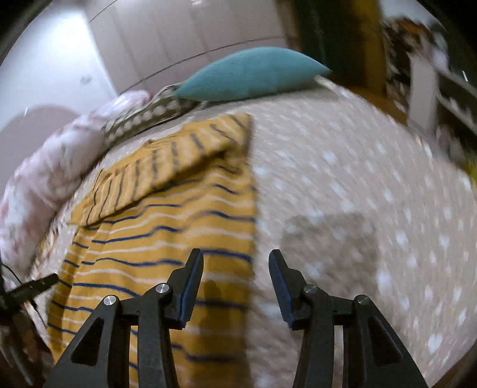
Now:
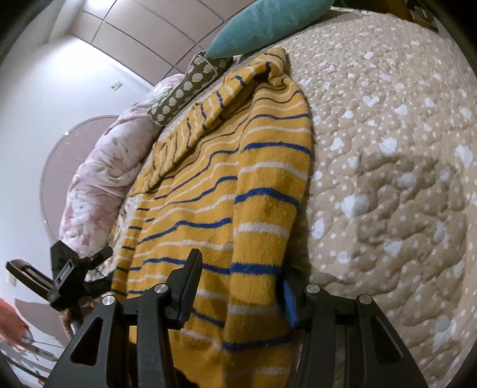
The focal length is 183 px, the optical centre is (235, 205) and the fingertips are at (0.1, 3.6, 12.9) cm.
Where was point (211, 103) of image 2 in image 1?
[165, 156]
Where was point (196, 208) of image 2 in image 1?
[136, 276]
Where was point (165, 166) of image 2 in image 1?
[106, 207]
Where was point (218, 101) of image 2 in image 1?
[172, 162]
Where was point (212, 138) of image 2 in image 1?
[158, 204]
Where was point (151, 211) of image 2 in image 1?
[88, 253]
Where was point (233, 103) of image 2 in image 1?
[187, 172]
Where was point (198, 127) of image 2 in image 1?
[146, 181]
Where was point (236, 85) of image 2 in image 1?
[195, 154]
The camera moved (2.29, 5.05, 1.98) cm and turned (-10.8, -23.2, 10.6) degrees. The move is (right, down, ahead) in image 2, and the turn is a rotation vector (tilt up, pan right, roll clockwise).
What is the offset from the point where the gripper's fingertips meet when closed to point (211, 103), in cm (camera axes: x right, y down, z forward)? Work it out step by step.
Match in image 1: (165, 156)
Lens distortion: too large to triangulate
Depth by eye ≈ 26.8 cm
Right of the camera ≈ -4.0 cm
Down from the camera ≈ -17.0 cm
Offset = (right, down, depth) - fingertips = (-4.0, -17.0, 26.8) - (0.1, 3.6, 12.9) = (-4.1, -20.6, 13.9) cm
Between the fingers? no
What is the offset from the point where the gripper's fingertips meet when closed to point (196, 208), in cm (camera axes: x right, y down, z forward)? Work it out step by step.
Match in image 1: (136, 276)
Lens distortion: too large to triangulate
Depth by eye ≈ 18.7 cm
Right of the camera = (x - centre x) × depth / focal length = (196 - 235) × 18.7 / 183 = -4.0 cm
Down from the camera = (y - centre y) × depth / focal length = (208 - 205) × 18.7 / 183 = 0.3 cm
Offset = (right, down, depth) - fingertips = (-4.0, 0.3, 18.7) - (0.1, 3.6, 12.9) = (-4.1, -3.3, 5.8) cm
Between the fingers? no
